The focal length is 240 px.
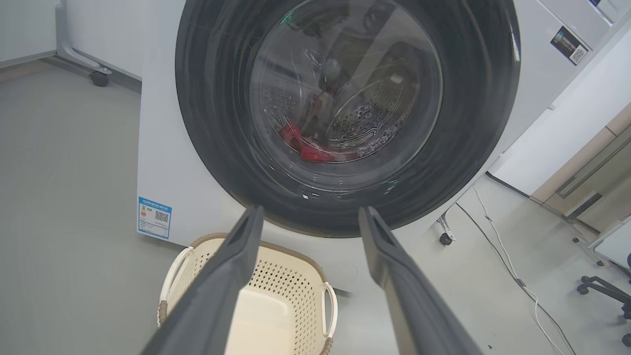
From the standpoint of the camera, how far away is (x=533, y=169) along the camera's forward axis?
8.879ft

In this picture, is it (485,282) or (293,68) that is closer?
(293,68)

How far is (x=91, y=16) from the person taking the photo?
2.453 feet

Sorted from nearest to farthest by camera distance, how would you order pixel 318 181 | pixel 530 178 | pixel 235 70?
pixel 235 70
pixel 318 181
pixel 530 178

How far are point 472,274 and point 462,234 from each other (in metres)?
0.300

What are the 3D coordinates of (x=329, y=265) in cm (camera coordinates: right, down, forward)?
(3.3, 20.8, 54.7)

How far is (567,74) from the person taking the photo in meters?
0.318

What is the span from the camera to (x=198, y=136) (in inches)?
13.78

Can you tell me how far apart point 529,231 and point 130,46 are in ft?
8.821

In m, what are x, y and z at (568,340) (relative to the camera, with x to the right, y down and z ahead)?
(1.076, 0.708, 0.949)

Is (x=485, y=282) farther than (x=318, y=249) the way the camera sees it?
Yes

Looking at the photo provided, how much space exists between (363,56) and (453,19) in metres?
0.122

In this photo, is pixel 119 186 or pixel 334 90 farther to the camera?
pixel 119 186

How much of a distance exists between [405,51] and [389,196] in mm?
225

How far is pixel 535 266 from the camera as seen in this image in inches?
53.85

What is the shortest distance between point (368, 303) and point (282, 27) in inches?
26.27

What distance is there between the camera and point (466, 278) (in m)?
0.982

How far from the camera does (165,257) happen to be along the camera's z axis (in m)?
0.508

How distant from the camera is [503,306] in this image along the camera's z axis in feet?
3.077

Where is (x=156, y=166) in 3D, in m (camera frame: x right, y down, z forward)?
(-0.270, -0.012, 0.408)

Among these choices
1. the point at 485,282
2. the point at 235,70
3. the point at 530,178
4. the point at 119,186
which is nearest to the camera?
the point at 235,70

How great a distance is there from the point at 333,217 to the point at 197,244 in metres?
0.241

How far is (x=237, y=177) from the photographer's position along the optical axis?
0.379 m
